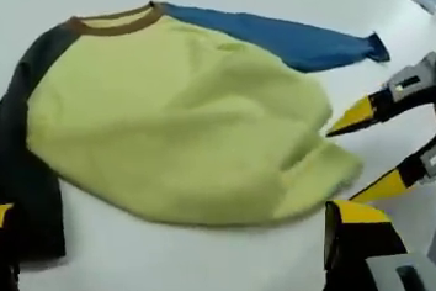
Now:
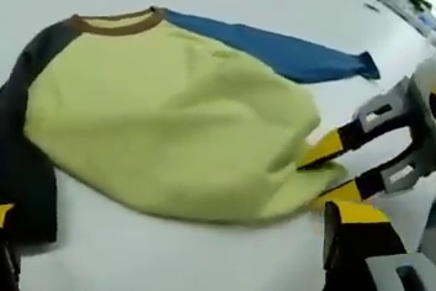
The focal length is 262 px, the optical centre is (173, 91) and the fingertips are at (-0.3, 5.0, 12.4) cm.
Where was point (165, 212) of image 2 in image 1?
[173, 219]
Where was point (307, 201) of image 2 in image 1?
[321, 198]
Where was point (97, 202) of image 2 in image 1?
[104, 212]
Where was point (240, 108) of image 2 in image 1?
[249, 104]
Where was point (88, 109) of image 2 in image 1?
[90, 114]
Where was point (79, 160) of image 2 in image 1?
[83, 170]
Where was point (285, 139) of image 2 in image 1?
[296, 134]
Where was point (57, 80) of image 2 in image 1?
[57, 87]
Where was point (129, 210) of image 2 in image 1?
[136, 218]
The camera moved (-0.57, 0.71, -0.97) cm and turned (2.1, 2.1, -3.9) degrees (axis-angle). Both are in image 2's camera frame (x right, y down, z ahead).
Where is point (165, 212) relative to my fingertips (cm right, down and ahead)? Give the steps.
In image 1: (173, 219)
Lens distortion: large, but it mostly cancels out here
Corrected for the turn = (173, 219) rotated by (-2.1, -2.1, 3.9) degrees = (154, 231)
Parallax in y = 231 - 212 = 19 px
Pixels from centre = 231 - 91 = 140 px
Depth = (focal length · move down - pixels from centre · move ahead) / parallax = (262 · 0.71 - 140 · (-0.97)) / 19 = (186.02 - (-135.8)) / 19 = 321.82 / 19 = 16.9 cm
Right of the camera ≈ -0.6 cm
Down from the camera ≈ 8.5 cm
From the fingertips = (right, down, depth) - fingertips = (-0.6, 8.5, 16.9) - (-0.3, 5.0, 12.4) = (-0.3, 3.5, 4.5) cm
Between the fingers? no
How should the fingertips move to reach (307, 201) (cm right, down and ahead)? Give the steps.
In image 1: (321, 198)
Lens distortion: too large to triangulate
Depth by eye ≈ 18.7 cm
Right of the camera ≈ 11.3 cm
Down from the camera ≈ 9.4 cm
From the fingertips = (right, down, depth) - fingertips = (11.3, 9.4, 18.7) - (-0.3, 5.0, 12.4) = (11.6, 4.4, 6.3) cm
Between the fingers? no
